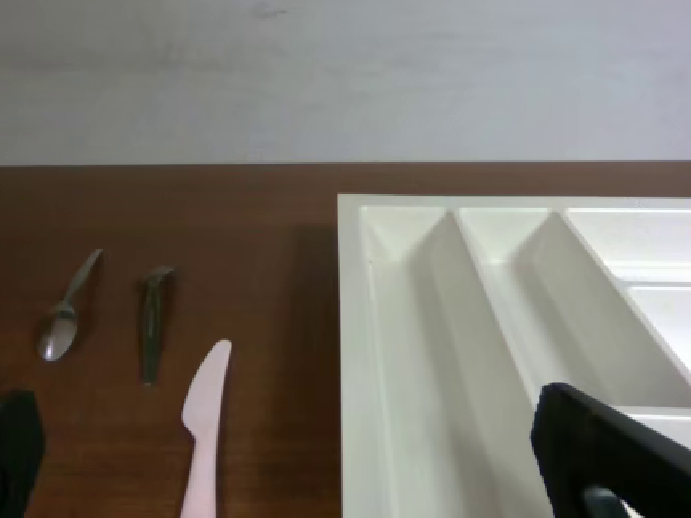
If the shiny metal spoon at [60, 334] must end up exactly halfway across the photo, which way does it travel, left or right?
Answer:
right
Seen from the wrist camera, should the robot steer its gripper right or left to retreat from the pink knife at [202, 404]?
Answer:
right
